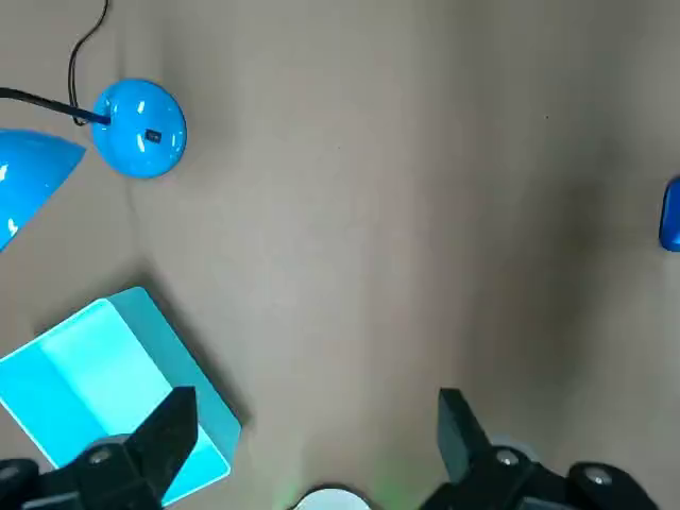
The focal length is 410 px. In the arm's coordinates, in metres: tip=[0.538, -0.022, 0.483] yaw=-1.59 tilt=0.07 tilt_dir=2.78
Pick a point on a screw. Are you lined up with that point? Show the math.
Screw: at (596, 473)
Where the gripper would land: (349, 233)
Offset right in the picture ≈ 0.067 m
Offset up in the picture ≈ 0.016 m (measured parallel to the ground, though from here the point appears below the landing spot)
Picture right, in the arm's axes = (cos(yaw), sin(yaw)) = (cos(-1.59), sin(-1.59)) = (-0.019, -1.000)
Picture up, in the arm's axes = (-sin(yaw), cos(yaw)) = (1.000, -0.019)
Move = offset right · picture right + offset up · picture up = 0.067 · (-0.019, -1.000) + 0.016 · (1.000, -0.019) = (0.015, -0.067) m
New position = tip + move = (0.538, -0.022) + (0.015, -0.067) = (0.553, -0.089) m
Length of the move = √(0.015² + (-0.067)²) = 0.069 m
Lined up (within 0.02 m)? 0.069 ≥ 0.02, so no
